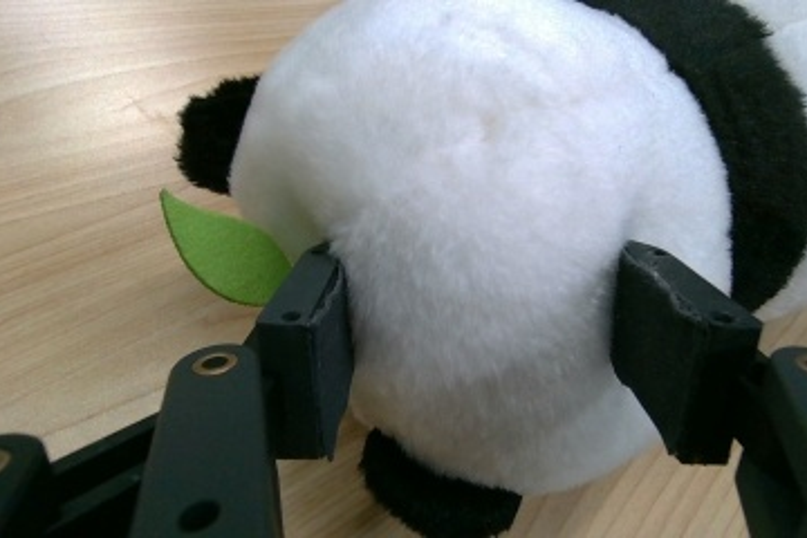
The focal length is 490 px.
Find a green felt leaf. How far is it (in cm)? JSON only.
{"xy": [232, 256], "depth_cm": 11.9}
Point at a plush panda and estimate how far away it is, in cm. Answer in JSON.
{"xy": [480, 137], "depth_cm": 8.6}
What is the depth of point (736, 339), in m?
0.065
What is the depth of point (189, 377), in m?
0.066
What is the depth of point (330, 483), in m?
0.140
